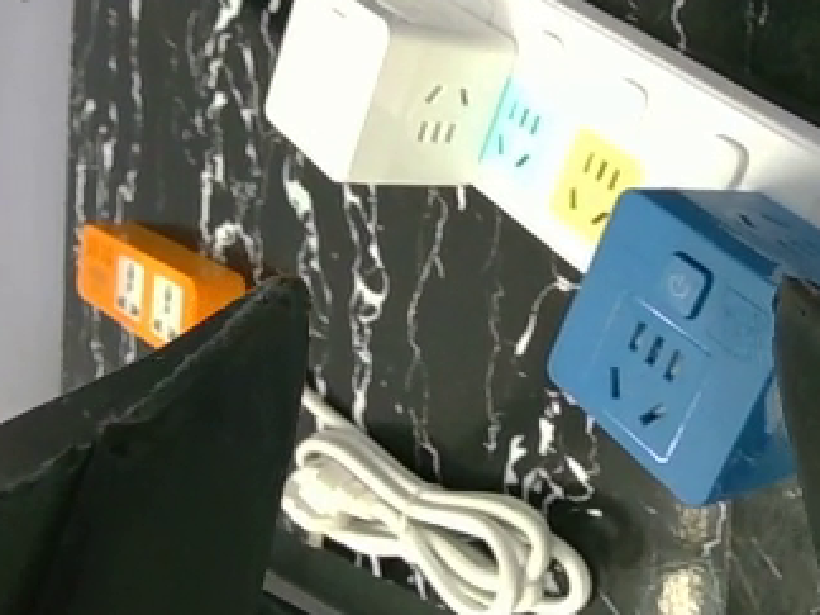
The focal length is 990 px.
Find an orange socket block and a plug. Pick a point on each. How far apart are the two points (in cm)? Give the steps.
Orange socket block: pixel (160, 289), depth ≈ 55.6 cm
Plug: pixel (391, 77), depth ≈ 32.8 cm
Gap across the image ≈ 19.2 cm
Depth gap = 55.6 - 32.8 = 22.8 cm
Straight-line distance = sqrt(gap across the image^2 + depth gap^2) = sqrt(19.2^2 + 22.8^2) = 29.8 cm
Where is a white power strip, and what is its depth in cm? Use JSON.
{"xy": [608, 112], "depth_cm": 33.1}
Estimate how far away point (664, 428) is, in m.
0.239
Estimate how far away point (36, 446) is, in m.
0.086
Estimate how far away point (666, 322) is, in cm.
24.0
